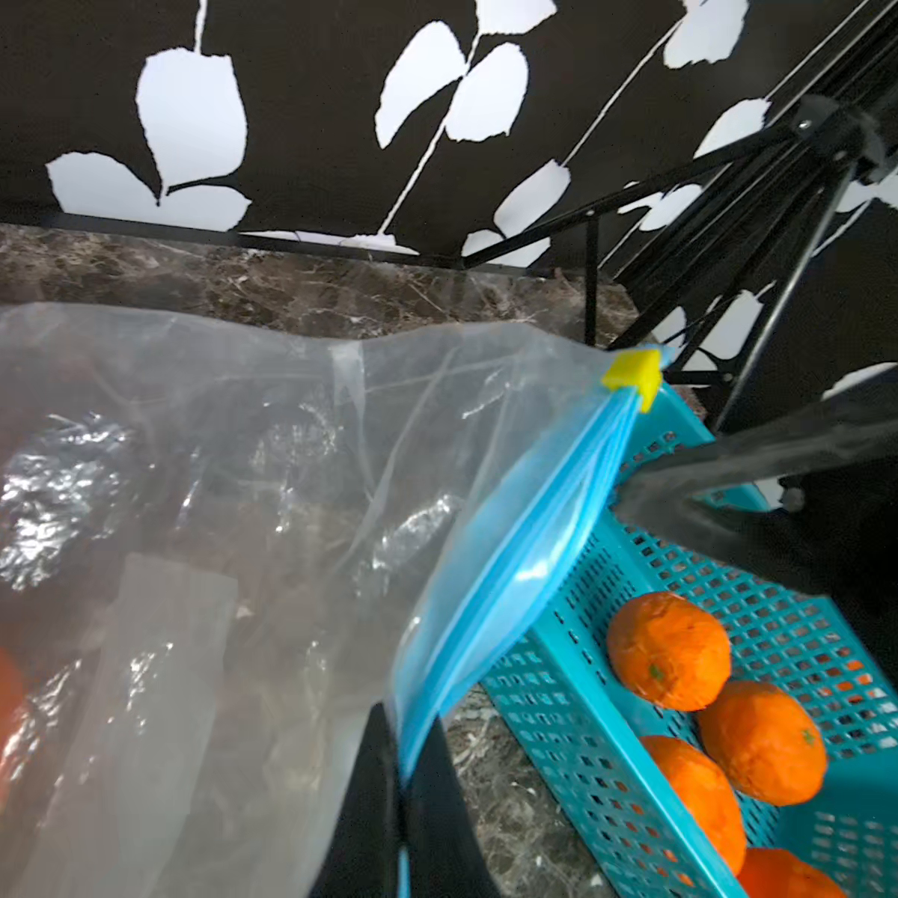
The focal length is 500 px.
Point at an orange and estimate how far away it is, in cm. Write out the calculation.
Location: (667, 643)
Opposite edges: (641, 697), (695, 606)
Size in the image = √((695 - 641)² + (697 - 606)²) = 106 px
Real size ≈ 6.6 cm
Distance from the camera = focal length × real size / size in the image = 500 × 6.6 / 106 = 31.1 cm
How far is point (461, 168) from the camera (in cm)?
47.8
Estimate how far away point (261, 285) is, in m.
0.385
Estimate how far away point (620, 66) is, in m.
0.453
